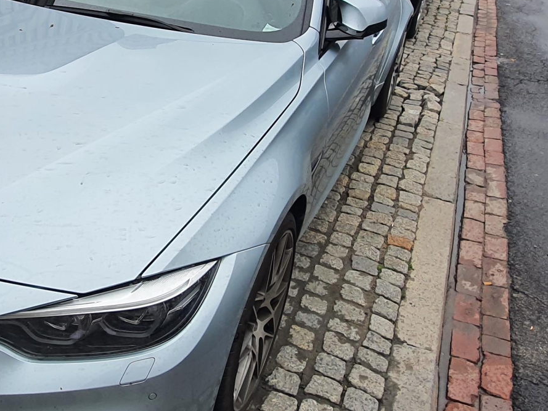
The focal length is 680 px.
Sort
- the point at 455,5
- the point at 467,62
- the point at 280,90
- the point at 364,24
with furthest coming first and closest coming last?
the point at 455,5 > the point at 467,62 > the point at 364,24 > the point at 280,90

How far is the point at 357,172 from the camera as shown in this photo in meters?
4.61

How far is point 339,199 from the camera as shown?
4219mm

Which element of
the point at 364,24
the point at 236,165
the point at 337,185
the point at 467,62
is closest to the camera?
the point at 236,165

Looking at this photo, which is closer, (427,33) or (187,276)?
(187,276)

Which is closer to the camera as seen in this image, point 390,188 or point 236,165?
point 236,165

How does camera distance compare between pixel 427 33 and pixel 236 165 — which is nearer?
pixel 236 165

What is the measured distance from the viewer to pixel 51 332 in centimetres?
163

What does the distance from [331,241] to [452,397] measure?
3.61ft

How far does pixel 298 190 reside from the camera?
2385 millimetres

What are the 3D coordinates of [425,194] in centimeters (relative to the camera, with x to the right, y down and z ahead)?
(93, -8, 451)

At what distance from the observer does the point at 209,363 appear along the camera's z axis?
1.86 meters

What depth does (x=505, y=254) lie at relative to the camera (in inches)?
159

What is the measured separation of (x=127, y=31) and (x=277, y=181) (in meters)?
0.97

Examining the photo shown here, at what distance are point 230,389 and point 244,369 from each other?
0.57 feet

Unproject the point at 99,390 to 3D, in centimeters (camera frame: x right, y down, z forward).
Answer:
(-44, 46, 166)

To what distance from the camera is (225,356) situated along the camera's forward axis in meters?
1.95

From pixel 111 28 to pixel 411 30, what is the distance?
4.93 metres

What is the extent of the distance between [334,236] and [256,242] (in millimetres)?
1843

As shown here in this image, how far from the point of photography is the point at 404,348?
3062 millimetres

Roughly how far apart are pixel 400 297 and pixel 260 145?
149 centimetres

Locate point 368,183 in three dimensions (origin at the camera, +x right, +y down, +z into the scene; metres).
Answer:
(0.58, -0.14, 4.48)

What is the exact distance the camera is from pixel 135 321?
66.5 inches
